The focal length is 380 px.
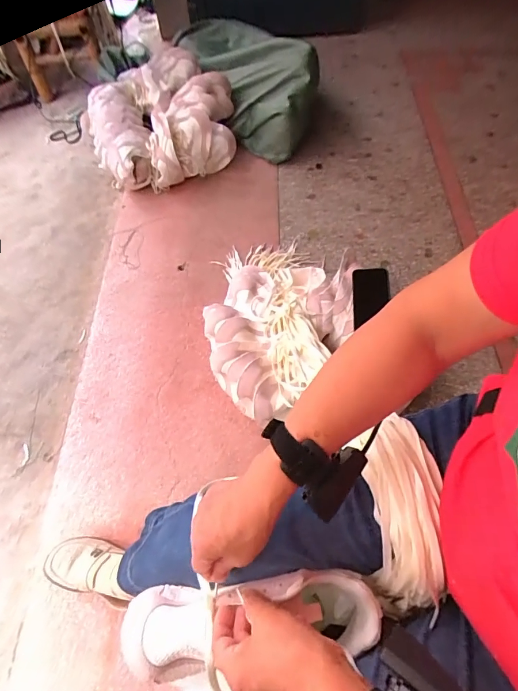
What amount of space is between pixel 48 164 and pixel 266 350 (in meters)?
1.164

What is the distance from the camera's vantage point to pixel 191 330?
1.004m

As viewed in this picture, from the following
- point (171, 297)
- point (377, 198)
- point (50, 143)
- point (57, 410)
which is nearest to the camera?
point (57, 410)

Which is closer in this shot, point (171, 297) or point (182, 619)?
point (182, 619)

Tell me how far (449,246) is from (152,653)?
3.846 ft

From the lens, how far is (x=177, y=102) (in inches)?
48.60

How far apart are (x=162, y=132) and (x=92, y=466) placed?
3.159ft

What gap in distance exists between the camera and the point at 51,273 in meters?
1.122

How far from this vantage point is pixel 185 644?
35.6 cm

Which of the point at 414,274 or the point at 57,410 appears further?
the point at 414,274

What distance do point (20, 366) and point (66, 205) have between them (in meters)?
0.615

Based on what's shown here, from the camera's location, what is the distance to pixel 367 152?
132.5 cm

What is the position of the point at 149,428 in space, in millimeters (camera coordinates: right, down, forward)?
(-254, 193, 886)

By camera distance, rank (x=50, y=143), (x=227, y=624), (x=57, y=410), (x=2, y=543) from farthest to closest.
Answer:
(x=50, y=143), (x=57, y=410), (x=2, y=543), (x=227, y=624)

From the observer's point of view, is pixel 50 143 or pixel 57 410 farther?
pixel 50 143

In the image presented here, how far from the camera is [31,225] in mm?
1301

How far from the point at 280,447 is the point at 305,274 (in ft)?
2.281

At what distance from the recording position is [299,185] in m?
1.254

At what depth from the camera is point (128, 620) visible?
15.14 inches

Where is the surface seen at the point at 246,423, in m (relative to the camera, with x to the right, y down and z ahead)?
(-0.028, 0.179, 0.879)

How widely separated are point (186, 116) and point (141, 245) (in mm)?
418

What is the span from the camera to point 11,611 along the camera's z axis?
73.5cm

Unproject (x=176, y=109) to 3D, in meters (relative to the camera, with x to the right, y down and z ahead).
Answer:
(-0.263, -0.757, 1.225)
